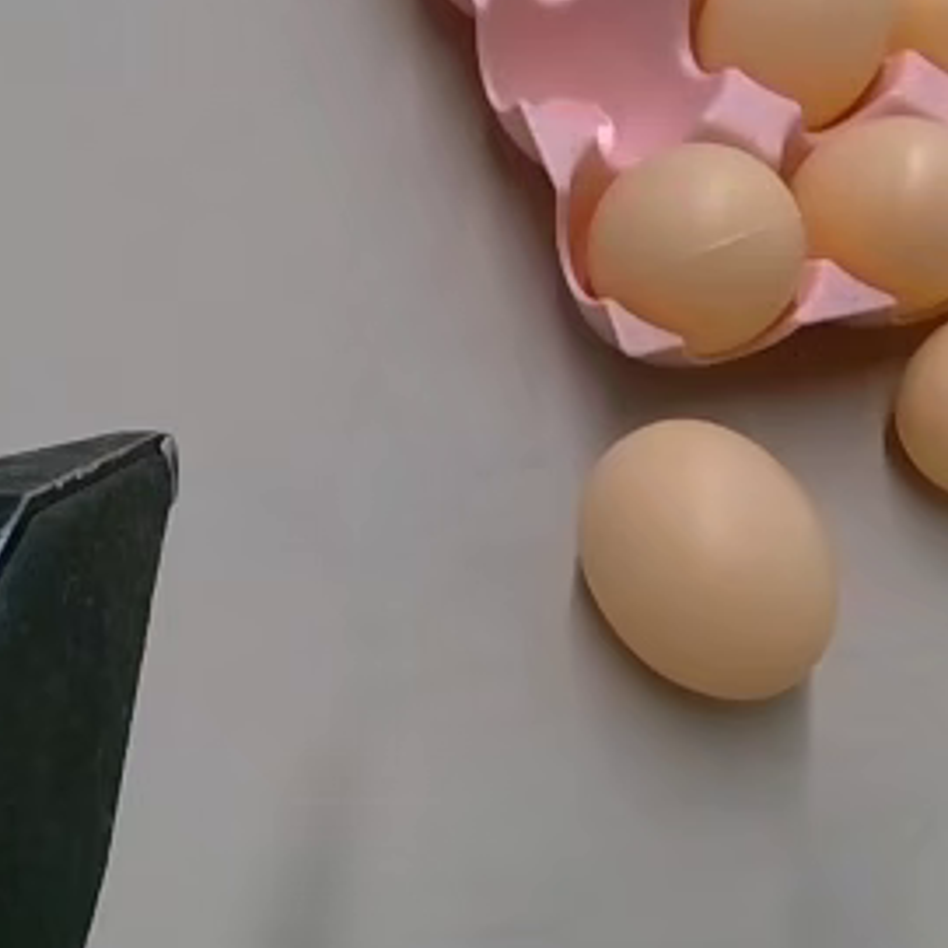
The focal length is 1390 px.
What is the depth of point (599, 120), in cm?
29.6
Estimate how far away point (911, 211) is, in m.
0.26
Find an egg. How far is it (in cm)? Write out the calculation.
Position in the image: (704, 554)
Edge pixels: (706, 425), (706, 694)
Size in pixels = 694 − 425 = 269 px
True size ≈ 4.4 cm
Distance = focal length × true size / size in pixels = 1390 × 4.4 / 269 = 22.7 cm
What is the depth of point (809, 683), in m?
0.24
